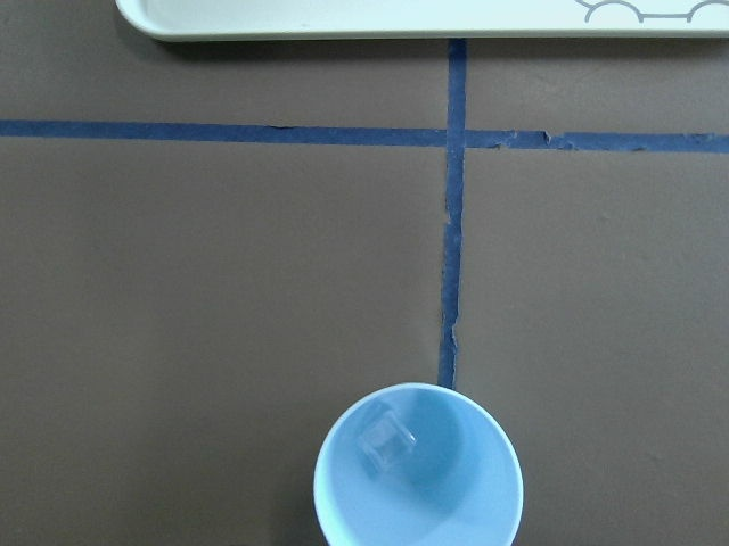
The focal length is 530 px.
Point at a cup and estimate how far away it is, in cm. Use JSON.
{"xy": [418, 469], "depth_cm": 26.7}
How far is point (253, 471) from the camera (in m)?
0.28
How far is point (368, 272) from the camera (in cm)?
28.4
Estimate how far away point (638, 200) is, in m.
0.28
